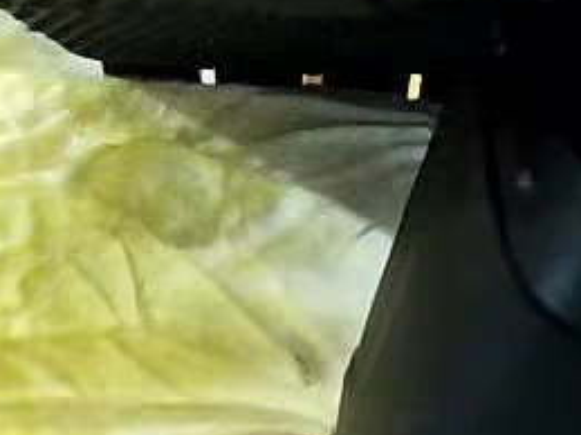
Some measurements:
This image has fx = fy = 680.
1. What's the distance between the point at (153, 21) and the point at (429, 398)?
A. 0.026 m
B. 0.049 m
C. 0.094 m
B
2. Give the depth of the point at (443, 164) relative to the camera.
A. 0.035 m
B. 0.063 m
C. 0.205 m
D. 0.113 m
B
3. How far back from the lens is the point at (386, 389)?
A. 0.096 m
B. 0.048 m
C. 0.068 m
C
